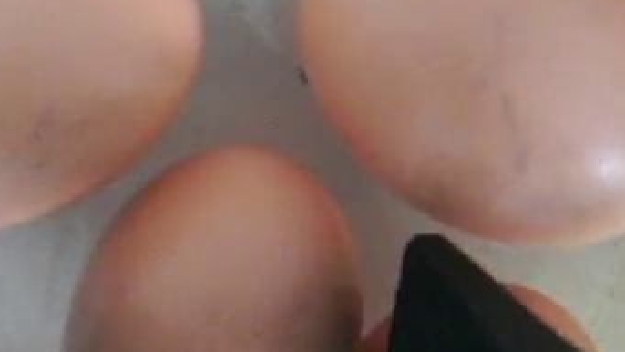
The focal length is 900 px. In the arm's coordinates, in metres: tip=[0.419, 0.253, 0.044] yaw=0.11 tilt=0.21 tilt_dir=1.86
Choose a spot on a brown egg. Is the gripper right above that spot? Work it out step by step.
Brown egg: at (212, 336)
Spot straight below the gripper: (199, 301)
Offset right in the picture ~ 0.002 m
Offset up in the picture ~ -0.002 m
Picture right, in the arm's axes = (cos(yaw), sin(yaw)) = (cos(0.11), sin(0.11)) = (0.994, 0.110)
Picture up, in the arm's axes = (-sin(yaw), cos(yaw)) = (-0.110, 0.994)
Move = offset right * picture right + offset up * picture up = 0.002 * (0.994, 0.110) + (-0.002) * (-0.110, 0.994) = (0.002, -0.002) m
Target = tip + move = (0.419, 0.253) + (0.002, -0.002) = (0.421, 0.251) m
Distance to move = sqrt(0.002**2 + (-0.002)**2) = 0.003 m
Lined up (within 0.02 m)? 0.003 < 0.02, so yes
